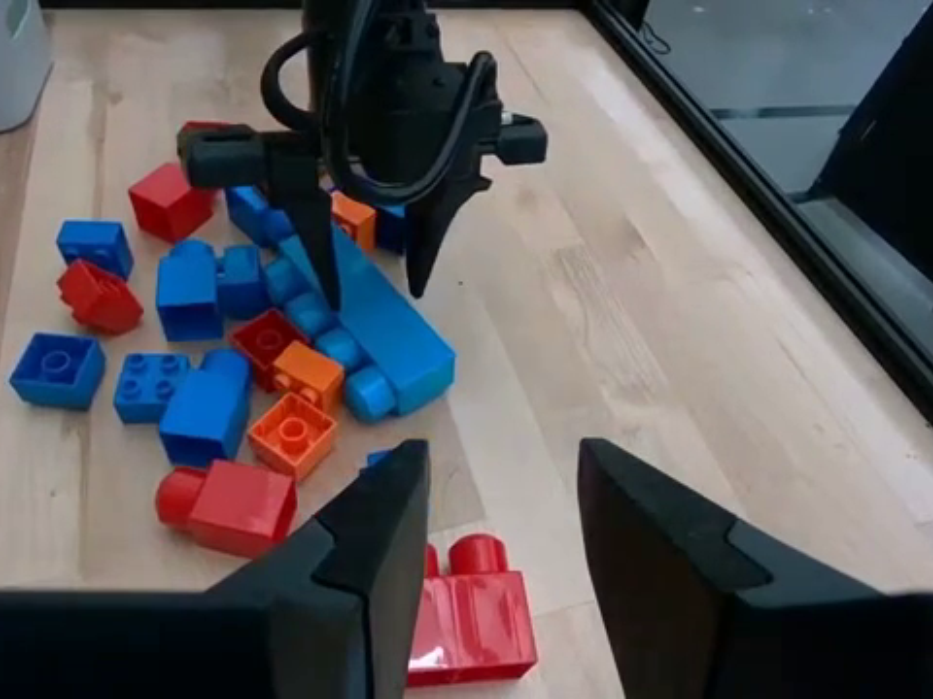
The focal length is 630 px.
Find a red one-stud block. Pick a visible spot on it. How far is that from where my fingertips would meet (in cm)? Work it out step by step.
Where the fingertips would meet: at (503, 459), depth ≈ 10.9 cm
Red one-stud block: at (230, 501), depth ≈ 27.8 cm
Forward = object depth - fingertip depth = 27.8 - 10.9 = 16.9 cm
Right of the fingertips ≈ -10.4 cm
Down from the fingertips ≈ 4.8 cm
Straight-line distance = sqrt(forward^2 + right^2 + down^2) = sqrt(16.9^2 + (-10.4)^2 + 4.8^2) = 20.4 cm
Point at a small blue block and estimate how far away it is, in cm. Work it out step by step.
Location: (152, 371)
Edge pixels: (152, 354), (152, 422)
Apparent size = 422 - 354 = 68 px
Real size ≈ 3.6 cm
Distance = focal length * real size / apparent size = 630 * 3.6 / 68 = 33.4 cm
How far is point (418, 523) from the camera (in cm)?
9.1
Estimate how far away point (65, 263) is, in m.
0.365
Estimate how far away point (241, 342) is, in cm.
34.8
